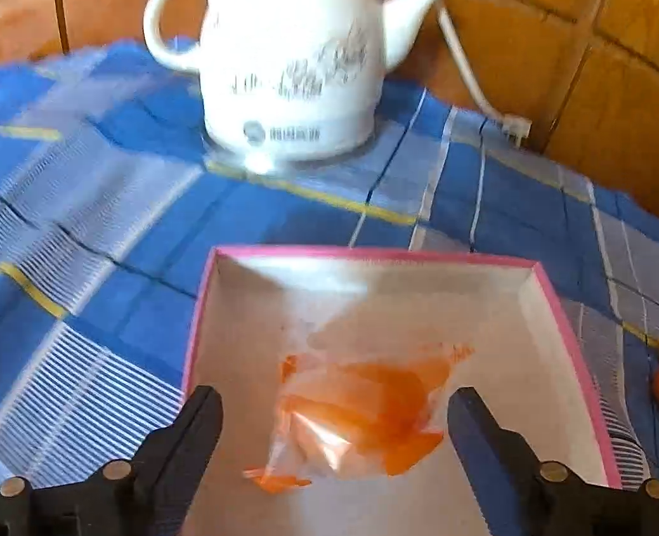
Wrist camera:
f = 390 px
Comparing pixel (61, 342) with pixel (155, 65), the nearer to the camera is pixel (61, 342).
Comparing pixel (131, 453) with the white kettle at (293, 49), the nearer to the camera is pixel (131, 453).
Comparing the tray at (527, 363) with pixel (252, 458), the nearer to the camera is pixel (252, 458).
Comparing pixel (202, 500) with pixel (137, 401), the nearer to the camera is pixel (202, 500).
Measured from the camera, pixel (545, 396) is 0.179 m away.
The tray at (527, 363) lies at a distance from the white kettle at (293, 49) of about 0.240 m.
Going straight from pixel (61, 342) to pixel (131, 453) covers 0.078 m.
